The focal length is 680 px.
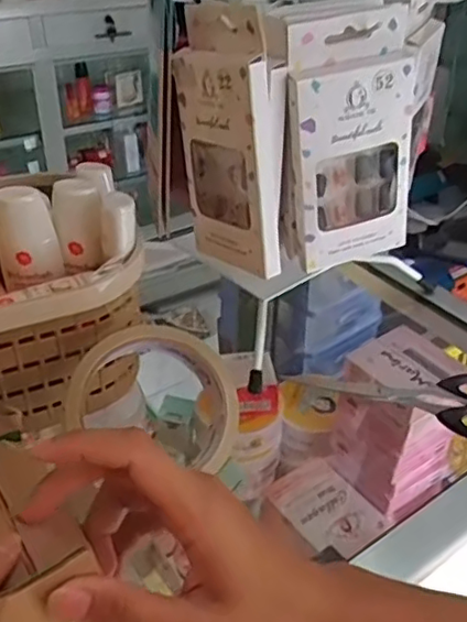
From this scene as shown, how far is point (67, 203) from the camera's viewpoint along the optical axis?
1.353 ft

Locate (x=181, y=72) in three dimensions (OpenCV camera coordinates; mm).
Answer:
(-29, -133, 378)

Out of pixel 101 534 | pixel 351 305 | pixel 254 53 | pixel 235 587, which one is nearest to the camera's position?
pixel 235 587

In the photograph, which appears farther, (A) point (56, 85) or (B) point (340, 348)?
(A) point (56, 85)

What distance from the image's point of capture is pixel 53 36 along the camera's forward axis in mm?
1666

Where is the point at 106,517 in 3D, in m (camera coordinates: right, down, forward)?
(-0.057, 0.093, 0.304)

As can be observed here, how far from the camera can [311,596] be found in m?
0.280

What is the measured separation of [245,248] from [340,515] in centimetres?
30.4

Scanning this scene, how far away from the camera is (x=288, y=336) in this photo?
2.573 ft

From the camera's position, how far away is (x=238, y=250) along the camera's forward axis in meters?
0.395

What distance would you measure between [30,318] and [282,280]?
6.88 inches

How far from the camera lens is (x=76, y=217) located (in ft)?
1.369

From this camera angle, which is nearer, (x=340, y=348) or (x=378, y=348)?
(x=378, y=348)

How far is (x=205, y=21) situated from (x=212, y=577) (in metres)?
0.281

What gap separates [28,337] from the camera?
0.372 m

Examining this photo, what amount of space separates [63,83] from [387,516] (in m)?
1.501

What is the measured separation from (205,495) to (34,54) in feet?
5.329

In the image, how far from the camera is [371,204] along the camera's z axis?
1.329 feet

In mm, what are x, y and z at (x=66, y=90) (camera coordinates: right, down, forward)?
(-433, -573, 1769)

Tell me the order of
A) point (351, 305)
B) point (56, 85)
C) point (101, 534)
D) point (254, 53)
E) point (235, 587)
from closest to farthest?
1. point (235, 587)
2. point (101, 534)
3. point (254, 53)
4. point (351, 305)
5. point (56, 85)

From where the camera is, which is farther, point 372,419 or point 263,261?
point 372,419

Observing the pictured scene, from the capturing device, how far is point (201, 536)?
0.875ft

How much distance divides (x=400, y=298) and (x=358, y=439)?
0.129 m
